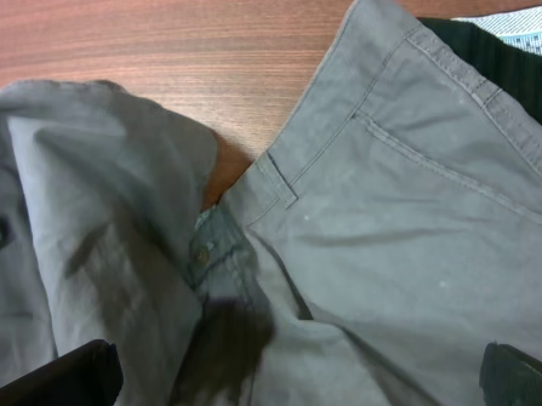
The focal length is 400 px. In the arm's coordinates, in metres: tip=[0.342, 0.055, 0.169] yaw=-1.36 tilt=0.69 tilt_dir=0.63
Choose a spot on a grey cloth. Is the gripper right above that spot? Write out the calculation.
Grey cloth: pixel (438, 242)
Going straight down, the gripper lands at: (384, 318)
Offset right in the picture ≈ 0.035 m
Offset up in the picture ≈ 0.047 m
Picture right, in the arm's axes = (cos(yaw), sin(yaw)) = (cos(-1.36), sin(-1.36)) = (0.209, -0.978)
Picture up, in the arm's axes = (-sin(yaw), cos(yaw)) = (0.978, 0.209)
Move = offset right × picture right + offset up × picture up = 0.035 × (0.209, -0.978) + 0.047 × (0.978, 0.209) = (0.053, -0.024) m
New position = tip + move = (0.342, 0.055) + (0.053, -0.024) = (0.395, 0.031) m
Distance to move = √(0.053² + (-0.024)²) = 0.058 m
Lined up (within 0.02 m)? 0.058 ≥ 0.02, so no
